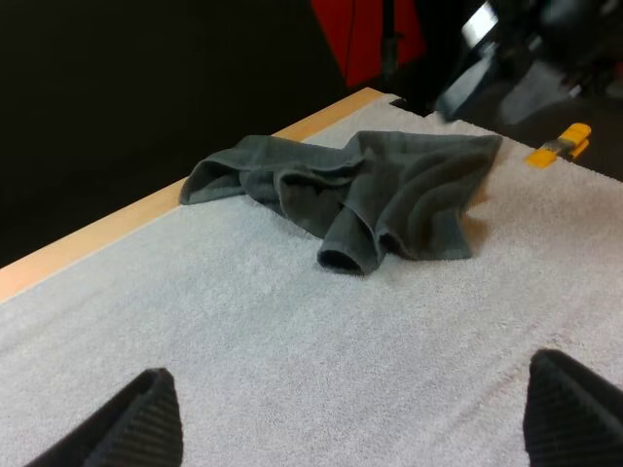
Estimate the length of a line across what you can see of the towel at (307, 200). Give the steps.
True size ≈ 32.1 cm
Endpoints: (180, 196), (466, 206)
Apparent size = √((466 − 180)² + (206 − 196)²) = 286 px
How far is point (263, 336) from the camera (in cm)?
51.8
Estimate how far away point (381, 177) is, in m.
0.62
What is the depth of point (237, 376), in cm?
48.7
